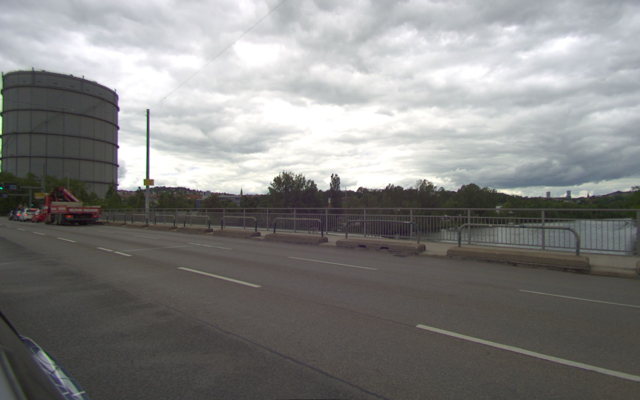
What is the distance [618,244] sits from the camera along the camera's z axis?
31.5 ft

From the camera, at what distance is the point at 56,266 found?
314 inches

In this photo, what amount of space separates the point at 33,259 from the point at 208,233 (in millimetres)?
9408

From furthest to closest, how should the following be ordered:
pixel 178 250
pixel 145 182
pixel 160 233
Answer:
pixel 145 182
pixel 160 233
pixel 178 250

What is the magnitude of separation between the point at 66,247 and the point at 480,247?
1402cm

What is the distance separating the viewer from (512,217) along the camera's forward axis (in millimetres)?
11339

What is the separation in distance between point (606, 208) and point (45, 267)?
1515cm

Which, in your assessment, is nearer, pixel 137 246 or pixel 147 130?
pixel 137 246

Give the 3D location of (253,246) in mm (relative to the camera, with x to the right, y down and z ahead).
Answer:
(-2314, 1740, 12524)

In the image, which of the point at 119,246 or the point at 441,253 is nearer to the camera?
the point at 441,253

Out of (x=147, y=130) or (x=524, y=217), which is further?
(x=147, y=130)

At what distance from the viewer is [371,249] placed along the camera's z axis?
1145 centimetres

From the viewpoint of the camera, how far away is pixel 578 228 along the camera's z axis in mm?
8236

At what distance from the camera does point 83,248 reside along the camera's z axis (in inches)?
446

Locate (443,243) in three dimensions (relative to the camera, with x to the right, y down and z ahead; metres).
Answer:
(4.75, 1.59, 12.27)

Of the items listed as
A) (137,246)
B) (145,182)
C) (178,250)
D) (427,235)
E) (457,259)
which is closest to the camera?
(457,259)

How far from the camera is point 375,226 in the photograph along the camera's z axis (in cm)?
1474

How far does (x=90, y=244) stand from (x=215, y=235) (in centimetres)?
617

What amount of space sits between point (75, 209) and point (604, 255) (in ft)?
113

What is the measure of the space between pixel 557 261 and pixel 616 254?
2.90 metres

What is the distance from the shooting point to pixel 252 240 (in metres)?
14.9

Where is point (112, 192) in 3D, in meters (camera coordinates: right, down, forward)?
(-43.24, -1.40, 70.90)

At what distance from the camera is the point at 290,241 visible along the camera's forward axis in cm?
1418
